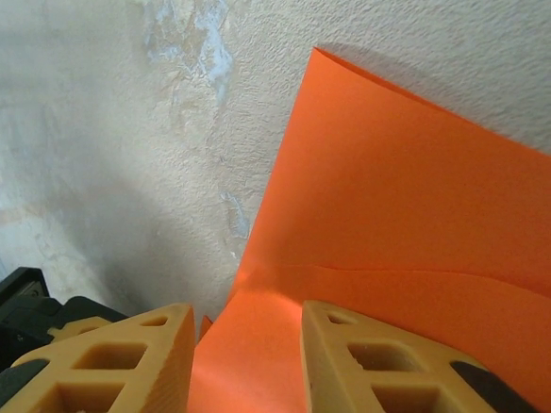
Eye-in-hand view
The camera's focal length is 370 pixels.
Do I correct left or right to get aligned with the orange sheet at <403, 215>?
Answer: Right.
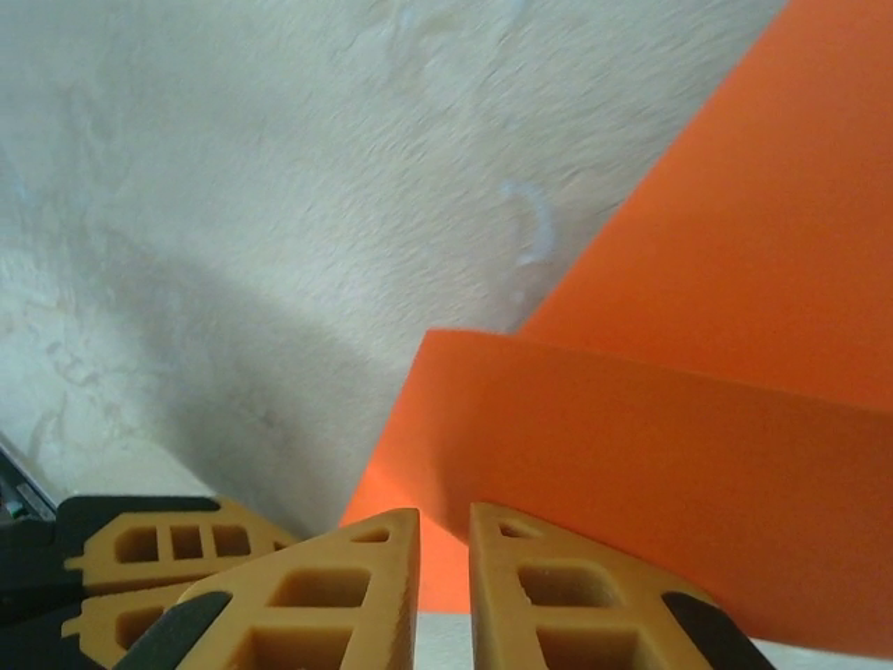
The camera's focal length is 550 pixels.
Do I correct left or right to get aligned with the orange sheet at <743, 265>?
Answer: Right.
